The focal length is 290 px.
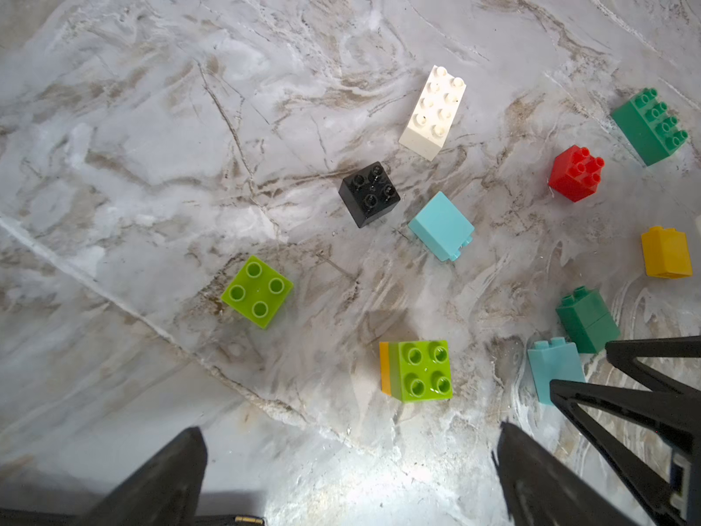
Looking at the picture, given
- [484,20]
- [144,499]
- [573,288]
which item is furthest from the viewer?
[484,20]

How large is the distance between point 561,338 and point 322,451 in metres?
0.193

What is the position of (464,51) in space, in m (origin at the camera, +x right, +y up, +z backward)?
(0.107, 0.186, -0.284)

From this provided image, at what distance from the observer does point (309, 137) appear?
230mm

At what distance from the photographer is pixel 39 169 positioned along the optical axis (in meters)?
0.185

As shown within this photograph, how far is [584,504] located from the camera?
0.200 ft

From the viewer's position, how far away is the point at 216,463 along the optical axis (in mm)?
171

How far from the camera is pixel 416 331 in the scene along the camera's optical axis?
8.44 inches

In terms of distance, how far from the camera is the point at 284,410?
0.185m

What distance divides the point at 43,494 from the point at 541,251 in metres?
0.365

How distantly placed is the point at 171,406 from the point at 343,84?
0.250 metres

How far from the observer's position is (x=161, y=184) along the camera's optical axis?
0.199 metres

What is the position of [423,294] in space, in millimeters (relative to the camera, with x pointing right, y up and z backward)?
(55, -23, -222)

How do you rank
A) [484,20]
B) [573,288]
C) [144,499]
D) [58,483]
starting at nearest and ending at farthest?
[144,499] < [58,483] < [573,288] < [484,20]

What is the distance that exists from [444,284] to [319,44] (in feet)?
0.695

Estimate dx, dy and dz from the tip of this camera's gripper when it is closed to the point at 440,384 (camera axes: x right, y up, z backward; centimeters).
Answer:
(5.3, -1.3, -7.7)

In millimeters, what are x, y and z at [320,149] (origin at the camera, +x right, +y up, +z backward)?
(-23, 81, -230)

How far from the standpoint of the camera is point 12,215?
17.7 cm

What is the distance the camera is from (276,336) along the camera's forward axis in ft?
0.634

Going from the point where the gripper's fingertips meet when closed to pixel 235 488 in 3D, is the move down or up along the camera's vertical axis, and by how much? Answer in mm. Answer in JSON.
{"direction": "down", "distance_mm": 71}

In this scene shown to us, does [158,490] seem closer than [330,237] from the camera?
Yes

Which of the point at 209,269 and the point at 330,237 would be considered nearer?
the point at 209,269

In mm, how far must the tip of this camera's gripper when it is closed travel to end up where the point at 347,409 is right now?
106

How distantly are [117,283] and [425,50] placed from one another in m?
0.301

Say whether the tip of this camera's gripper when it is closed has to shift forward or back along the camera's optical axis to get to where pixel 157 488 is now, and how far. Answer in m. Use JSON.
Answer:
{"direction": "back", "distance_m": 0.023}

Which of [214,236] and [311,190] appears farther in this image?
[311,190]

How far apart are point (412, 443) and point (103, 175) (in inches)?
10.34
